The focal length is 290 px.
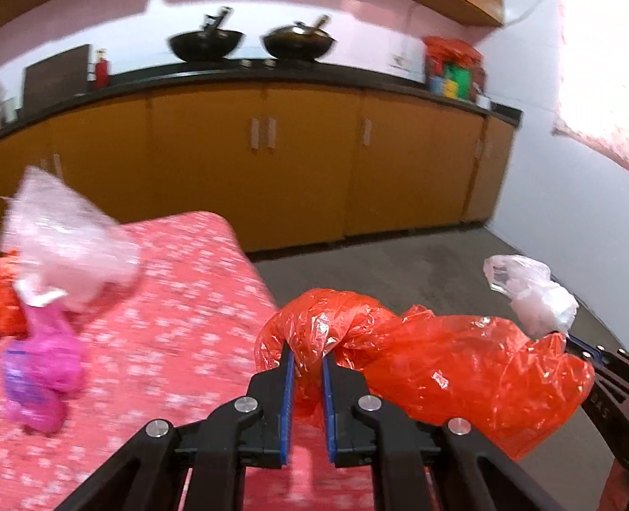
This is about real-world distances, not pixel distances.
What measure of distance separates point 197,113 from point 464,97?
159.4cm

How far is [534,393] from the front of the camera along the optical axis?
7.9 centimetres

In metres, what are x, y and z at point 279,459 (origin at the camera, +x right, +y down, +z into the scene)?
(-0.009, 0.050, 0.059)

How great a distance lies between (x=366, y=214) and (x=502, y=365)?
1.225m

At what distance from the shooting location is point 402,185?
127.4 centimetres

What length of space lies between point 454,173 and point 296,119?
0.900 meters

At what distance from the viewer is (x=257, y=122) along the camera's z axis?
89.3 centimetres

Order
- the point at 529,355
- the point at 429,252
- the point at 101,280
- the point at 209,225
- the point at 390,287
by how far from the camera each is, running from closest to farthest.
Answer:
1. the point at 529,355
2. the point at 101,280
3. the point at 209,225
4. the point at 390,287
5. the point at 429,252

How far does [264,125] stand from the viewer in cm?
90.9

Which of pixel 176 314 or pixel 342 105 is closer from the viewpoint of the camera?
pixel 176 314

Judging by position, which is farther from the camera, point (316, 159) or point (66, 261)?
point (316, 159)

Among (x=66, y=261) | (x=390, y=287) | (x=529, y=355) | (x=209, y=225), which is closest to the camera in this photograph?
(x=529, y=355)

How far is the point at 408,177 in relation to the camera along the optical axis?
126.1 cm

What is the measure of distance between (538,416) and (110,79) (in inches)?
64.71

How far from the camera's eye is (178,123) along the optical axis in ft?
2.579

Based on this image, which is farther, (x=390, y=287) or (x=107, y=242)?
(x=390, y=287)

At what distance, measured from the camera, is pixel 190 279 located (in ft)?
0.989

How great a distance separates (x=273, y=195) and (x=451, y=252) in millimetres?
960

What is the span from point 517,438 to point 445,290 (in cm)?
116.5

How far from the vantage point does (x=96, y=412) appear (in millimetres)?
151

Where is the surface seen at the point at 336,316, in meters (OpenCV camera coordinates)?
(0.009, 0.026, 0.122)

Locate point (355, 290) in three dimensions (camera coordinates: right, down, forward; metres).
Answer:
(0.158, 0.134, 1.102)

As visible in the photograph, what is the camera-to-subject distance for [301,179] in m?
1.071
